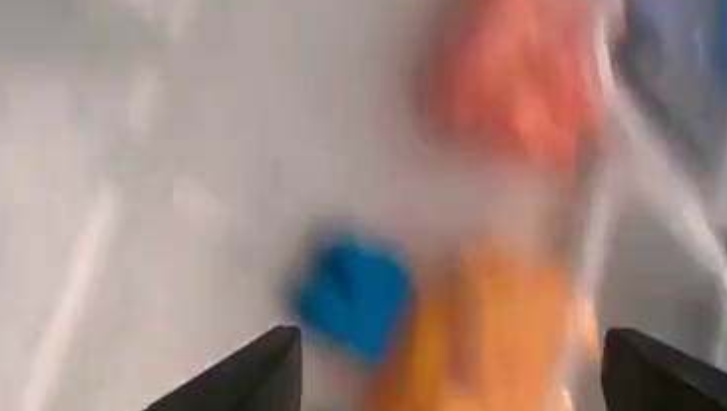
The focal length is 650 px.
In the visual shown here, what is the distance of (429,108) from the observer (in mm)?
452

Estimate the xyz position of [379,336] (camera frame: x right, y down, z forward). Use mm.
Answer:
(9, 75, 367)

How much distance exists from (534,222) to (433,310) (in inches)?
6.64

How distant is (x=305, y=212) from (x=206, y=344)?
9.4 cm

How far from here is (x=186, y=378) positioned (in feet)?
1.07

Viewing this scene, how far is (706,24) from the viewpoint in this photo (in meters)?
0.52

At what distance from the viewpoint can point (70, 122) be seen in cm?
30.1

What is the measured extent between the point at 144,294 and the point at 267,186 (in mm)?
90

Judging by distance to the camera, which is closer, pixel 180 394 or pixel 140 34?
pixel 180 394

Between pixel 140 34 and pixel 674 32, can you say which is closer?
pixel 140 34

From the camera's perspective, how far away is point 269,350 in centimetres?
8.9

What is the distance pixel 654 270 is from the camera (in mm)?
439

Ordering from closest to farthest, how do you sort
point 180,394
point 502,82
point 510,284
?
point 180,394 < point 510,284 < point 502,82

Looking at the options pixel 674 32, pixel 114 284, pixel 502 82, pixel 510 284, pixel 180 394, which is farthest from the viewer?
pixel 674 32

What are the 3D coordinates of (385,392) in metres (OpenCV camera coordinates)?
(0.013, 0.112, 0.385)

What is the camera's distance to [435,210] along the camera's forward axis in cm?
45.1

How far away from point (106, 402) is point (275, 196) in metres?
0.14

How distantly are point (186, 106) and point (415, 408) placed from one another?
207 mm

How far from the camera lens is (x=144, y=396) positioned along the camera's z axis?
31.3cm

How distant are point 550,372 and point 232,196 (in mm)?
204

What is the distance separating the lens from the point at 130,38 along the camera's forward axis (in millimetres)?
322

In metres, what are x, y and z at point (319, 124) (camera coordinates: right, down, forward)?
(-0.025, -0.047, 0.391)

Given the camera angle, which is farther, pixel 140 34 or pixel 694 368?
pixel 140 34
